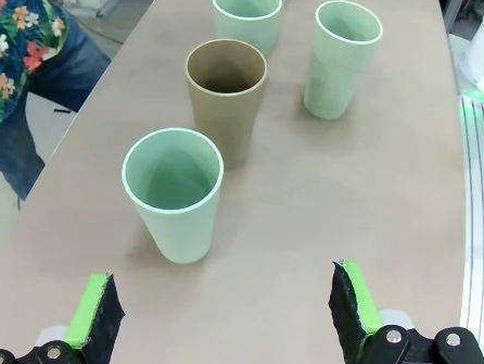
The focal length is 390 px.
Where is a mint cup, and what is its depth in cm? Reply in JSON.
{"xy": [246, 5], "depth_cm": 52.5}
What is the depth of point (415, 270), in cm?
43.1
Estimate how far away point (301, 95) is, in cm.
59.2
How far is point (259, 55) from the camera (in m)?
0.414
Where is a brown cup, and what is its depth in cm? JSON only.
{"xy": [225, 68], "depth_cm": 46.3}
